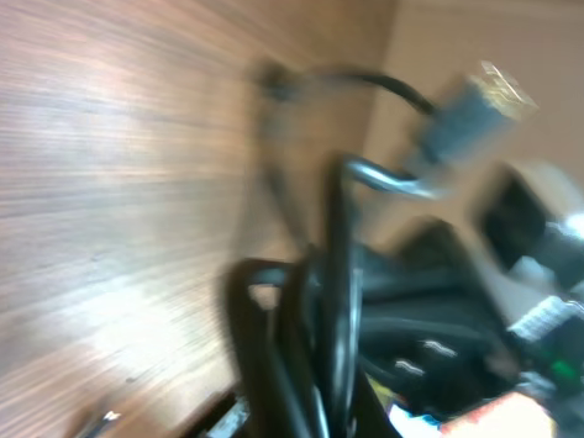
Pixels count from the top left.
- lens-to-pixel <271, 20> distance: 44.1 cm
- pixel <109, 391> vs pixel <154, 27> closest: pixel <154, 27>
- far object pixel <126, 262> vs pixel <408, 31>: pixel <408, 31>
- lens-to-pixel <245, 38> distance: 41.1 cm
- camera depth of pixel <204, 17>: 35.2 cm
